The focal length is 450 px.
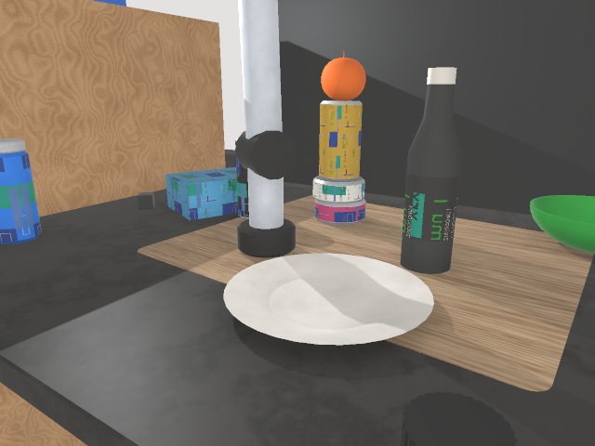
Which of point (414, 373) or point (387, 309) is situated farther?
point (387, 309)

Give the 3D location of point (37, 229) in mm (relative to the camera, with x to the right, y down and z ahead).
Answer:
(-376, 10, 644)

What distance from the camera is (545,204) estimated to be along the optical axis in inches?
26.84

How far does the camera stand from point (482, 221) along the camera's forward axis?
737mm

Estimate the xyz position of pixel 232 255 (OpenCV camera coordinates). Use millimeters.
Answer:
(-84, 43, 581)

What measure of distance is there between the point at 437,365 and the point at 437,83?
29.6 centimetres

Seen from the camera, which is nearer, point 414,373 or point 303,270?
point 414,373

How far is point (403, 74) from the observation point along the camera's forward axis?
103.0 centimetres

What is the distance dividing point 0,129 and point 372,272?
2.078 ft

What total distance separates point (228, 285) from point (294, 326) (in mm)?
96

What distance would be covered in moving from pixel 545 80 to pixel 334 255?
2.122ft

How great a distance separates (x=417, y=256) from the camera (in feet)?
1.719

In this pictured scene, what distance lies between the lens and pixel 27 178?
0.619 m

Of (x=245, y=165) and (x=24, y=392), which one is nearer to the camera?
(x=24, y=392)

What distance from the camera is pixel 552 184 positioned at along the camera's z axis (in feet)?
3.003

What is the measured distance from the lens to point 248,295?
44.3cm

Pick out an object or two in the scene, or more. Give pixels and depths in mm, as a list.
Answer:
- can (340, 213): 708 mm
- bottle (432, 180): 494 mm
- box (203, 192): 739 mm
- cube (146, 200): 807 mm

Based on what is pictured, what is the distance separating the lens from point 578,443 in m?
0.273
